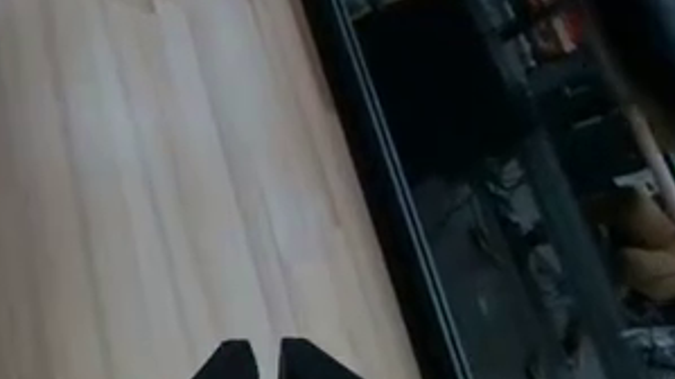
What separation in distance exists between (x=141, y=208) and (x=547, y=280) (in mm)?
2581

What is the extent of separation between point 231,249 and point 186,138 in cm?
5.1

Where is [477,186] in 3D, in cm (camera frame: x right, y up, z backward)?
(47.9, 0.6, -277.4)

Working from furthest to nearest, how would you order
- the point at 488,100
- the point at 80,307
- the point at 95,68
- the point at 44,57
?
the point at 488,100 → the point at 95,68 → the point at 44,57 → the point at 80,307

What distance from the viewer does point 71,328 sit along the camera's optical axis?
20.8 centimetres

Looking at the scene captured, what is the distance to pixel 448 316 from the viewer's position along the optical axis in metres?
0.425

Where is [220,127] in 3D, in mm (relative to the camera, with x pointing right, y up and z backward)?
(-54, 28, -335)

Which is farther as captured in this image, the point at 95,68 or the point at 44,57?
the point at 95,68

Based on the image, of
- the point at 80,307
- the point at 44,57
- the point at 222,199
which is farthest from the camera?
the point at 222,199

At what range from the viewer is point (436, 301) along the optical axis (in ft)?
1.378

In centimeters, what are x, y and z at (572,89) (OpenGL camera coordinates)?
(72.7, 31.4, -255.9)

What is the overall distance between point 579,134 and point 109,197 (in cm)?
244.0

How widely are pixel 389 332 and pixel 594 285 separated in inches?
87.13

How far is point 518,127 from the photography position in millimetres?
2405

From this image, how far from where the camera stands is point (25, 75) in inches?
9.32

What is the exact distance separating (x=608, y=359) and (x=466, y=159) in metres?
0.768

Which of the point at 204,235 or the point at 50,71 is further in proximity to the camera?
the point at 204,235

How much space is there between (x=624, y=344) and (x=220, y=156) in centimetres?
234.7

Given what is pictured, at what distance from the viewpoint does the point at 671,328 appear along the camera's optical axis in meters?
2.401

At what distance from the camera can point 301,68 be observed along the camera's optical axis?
0.442m

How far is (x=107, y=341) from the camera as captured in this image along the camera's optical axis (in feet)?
0.715

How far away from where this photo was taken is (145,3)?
323mm

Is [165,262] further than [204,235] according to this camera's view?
No
